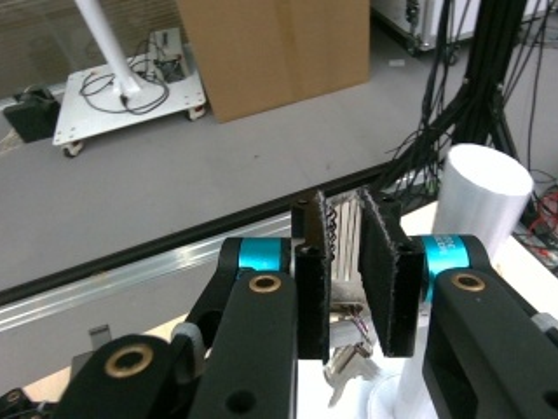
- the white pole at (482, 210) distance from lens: 8 centimeters
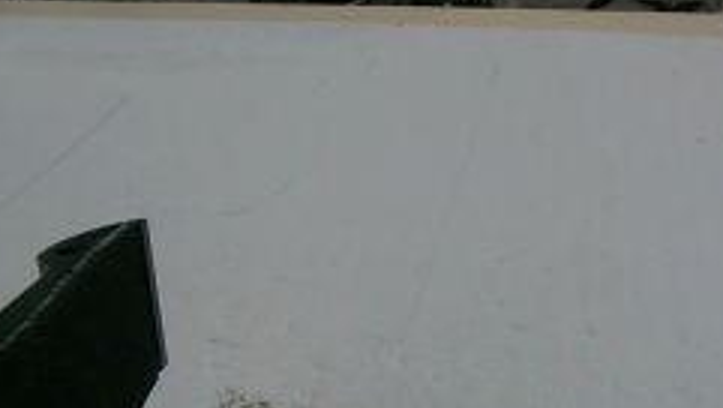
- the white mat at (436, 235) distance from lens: 25 centimeters
